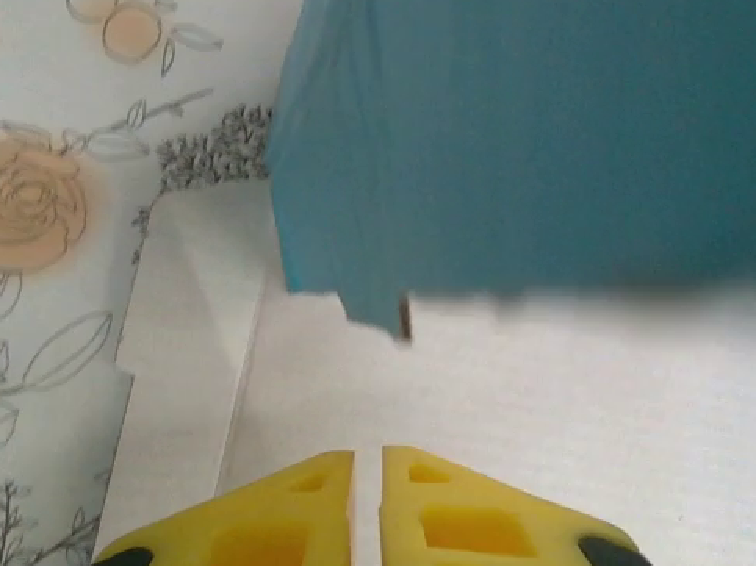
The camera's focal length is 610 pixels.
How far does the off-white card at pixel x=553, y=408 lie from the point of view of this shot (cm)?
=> 14.2
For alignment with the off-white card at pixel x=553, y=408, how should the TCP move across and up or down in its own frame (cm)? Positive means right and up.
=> (+4.5, -2.3)
